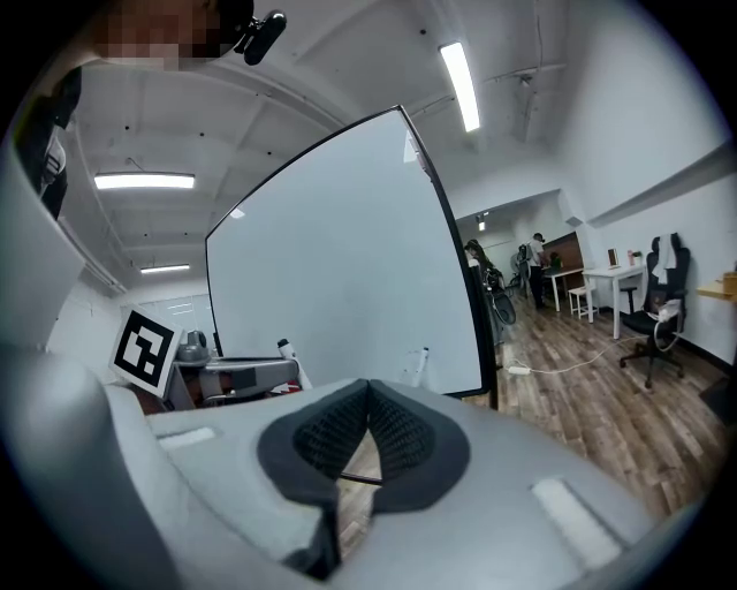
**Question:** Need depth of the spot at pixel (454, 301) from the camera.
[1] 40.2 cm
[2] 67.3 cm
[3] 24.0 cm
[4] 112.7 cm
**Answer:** [1]

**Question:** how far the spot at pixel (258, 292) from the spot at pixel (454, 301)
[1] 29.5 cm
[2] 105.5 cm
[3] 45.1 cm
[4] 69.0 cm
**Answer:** [4]

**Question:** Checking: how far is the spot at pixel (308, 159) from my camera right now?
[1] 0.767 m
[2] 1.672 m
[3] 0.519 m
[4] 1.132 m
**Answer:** [3]

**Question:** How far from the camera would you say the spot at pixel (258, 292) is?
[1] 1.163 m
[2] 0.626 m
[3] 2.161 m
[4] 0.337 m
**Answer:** [2]

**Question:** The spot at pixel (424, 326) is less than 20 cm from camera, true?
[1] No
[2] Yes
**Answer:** [1]

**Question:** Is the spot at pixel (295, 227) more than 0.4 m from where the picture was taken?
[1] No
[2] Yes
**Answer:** [2]

